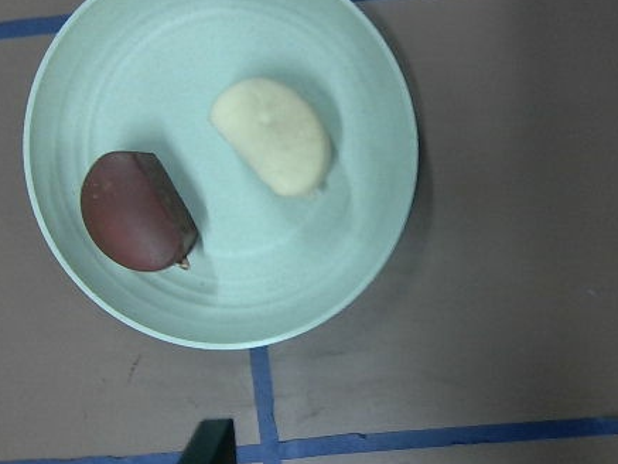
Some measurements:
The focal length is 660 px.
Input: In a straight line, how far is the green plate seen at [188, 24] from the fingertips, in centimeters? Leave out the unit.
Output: 26.1
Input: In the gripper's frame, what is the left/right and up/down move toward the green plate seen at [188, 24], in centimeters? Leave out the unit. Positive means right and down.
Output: [-11.4, -12.7]
